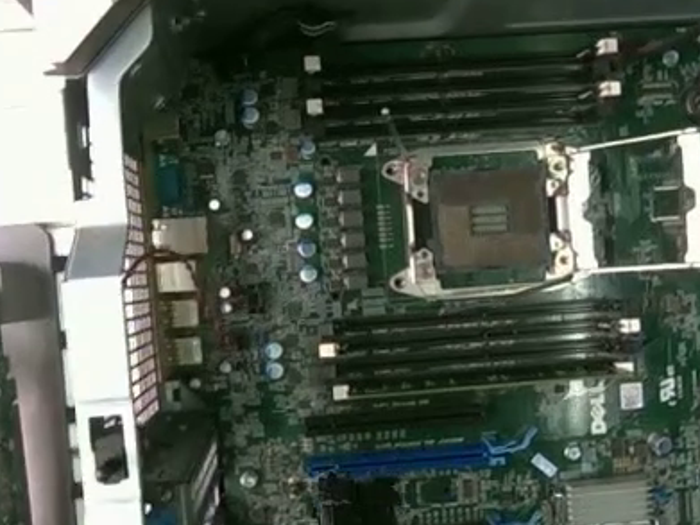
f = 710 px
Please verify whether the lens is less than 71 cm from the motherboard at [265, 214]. yep
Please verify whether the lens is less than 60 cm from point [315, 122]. yep
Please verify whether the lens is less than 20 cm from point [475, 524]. nope
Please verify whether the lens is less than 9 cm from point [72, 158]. nope
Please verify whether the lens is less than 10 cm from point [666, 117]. nope
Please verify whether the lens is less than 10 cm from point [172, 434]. nope
